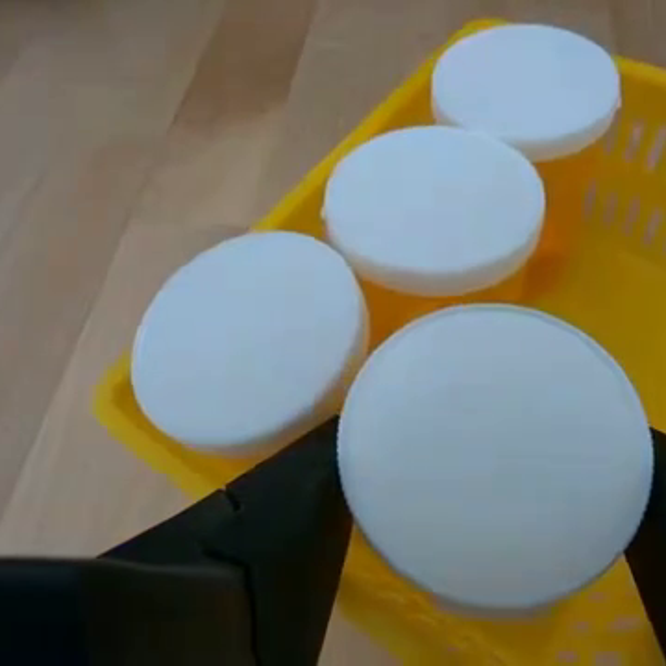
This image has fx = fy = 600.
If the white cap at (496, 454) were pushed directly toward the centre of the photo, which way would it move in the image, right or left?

left

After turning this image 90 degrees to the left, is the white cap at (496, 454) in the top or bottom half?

top

